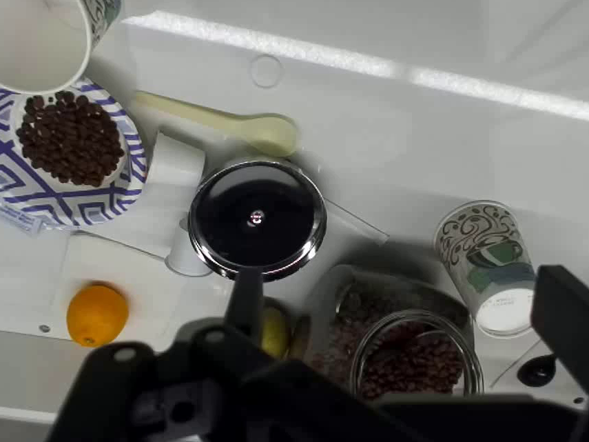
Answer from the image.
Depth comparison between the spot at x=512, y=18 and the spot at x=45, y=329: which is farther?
spot at x=45, y=329
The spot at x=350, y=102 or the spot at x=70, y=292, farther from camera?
spot at x=70, y=292
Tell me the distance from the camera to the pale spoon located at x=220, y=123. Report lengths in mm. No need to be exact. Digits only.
450
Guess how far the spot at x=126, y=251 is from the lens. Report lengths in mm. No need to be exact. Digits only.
539
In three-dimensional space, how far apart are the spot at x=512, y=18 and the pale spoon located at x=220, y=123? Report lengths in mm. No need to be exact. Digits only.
255
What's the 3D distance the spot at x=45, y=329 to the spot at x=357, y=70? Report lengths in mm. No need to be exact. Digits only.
474
